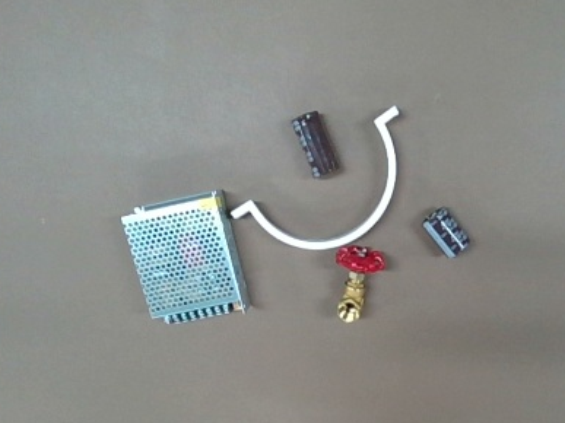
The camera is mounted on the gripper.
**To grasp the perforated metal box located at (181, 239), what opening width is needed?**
0.103m

